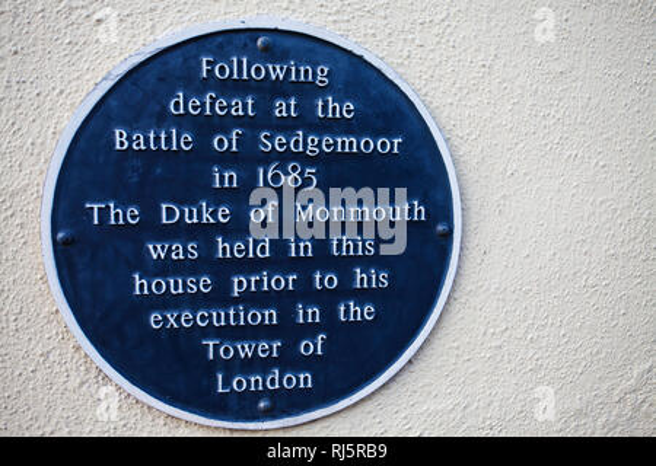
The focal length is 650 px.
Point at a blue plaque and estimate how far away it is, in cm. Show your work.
Location: (252, 223)
Opposite edges: (45, 252), (457, 194)
Apparent size = sqrt((457 - 45)^2 + (252 - 194)^2) = 416 px
Physical size: about 39.5 cm
Depth = focal length * physical size / apparent size = 650 * 39.5 / 416 = 61.7 cm
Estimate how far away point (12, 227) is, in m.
0.592
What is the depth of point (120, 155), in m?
0.588
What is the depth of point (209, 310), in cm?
61.4
